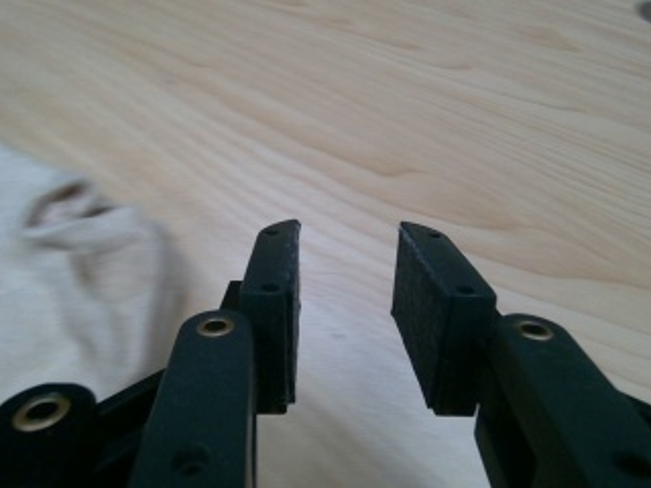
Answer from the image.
### hey which is further back, point (x=338, y=35) or the sock at (x=5, y=265)
Reply in plain English.
Probably point (x=338, y=35).

### Please report the distance between the lens and point (x=306, y=430). Reply in plain English.
Estimated at 0.133 m.

### Tell me how far into the scene point (x=383, y=210) sits, measured from the camera. Reply in plain English.
Estimated at 0.187 m.

